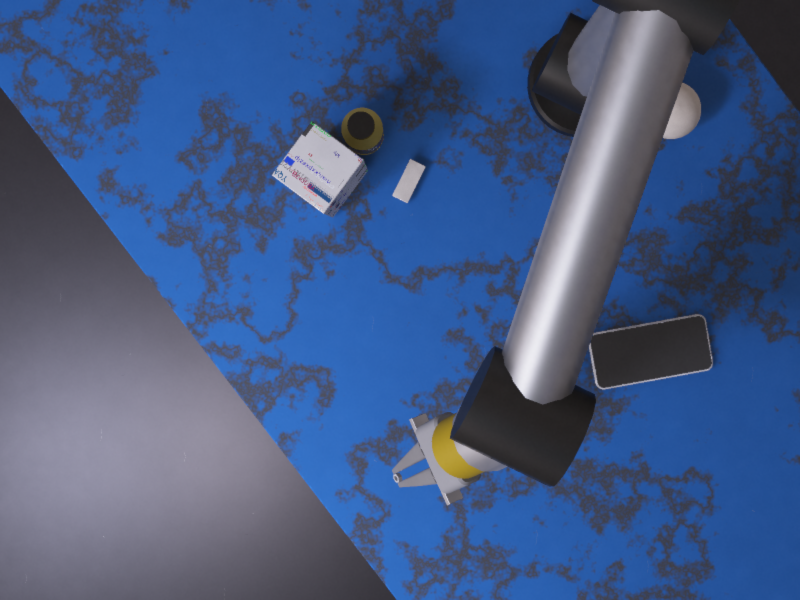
(1) Say the depth of the bottle at (362, 131). I need it in feet. Answer in JSON.
Solution: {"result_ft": 4.6}
(2) Can you estimate how far point (42, 126) is from point (635, 344)? I need it in feet. Answer in JSON.
Solution: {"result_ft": 2.5}
(3) Give me the depth of point (566, 78). I need it in feet. Answer in JSON.
Solution: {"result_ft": 4.5}
(4) For this image, determine the depth of point (635, 344). I need it in feet. Answer in JSON.
Solution: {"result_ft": 5.0}
(5) How far is the box at (321, 170) from me, looking through this camera? I need it in feet. Answer in JSON.
Solution: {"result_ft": 4.4}
